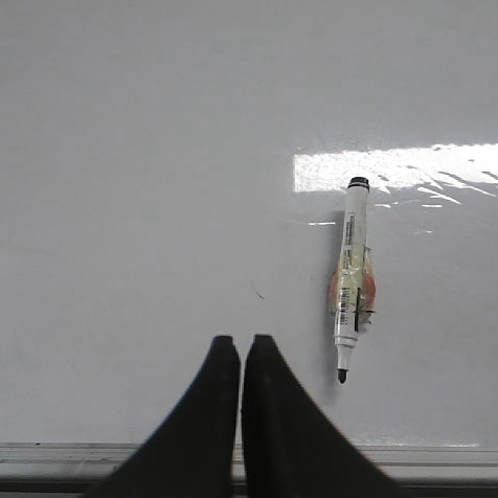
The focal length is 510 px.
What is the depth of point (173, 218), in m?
0.376
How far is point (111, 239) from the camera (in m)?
0.369
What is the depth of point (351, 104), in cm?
42.2
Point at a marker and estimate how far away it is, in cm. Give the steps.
Position in the image: (352, 252)
Opposite edges: (344, 382), (356, 176)
Size in the image = √((356 − 344)² + (382 − 176)²) = 206 px
Real size ≈ 13.8 cm
Distance = focal length × real size ÷ size in the image = 510 × 13.8 ÷ 206 = 34.2 cm
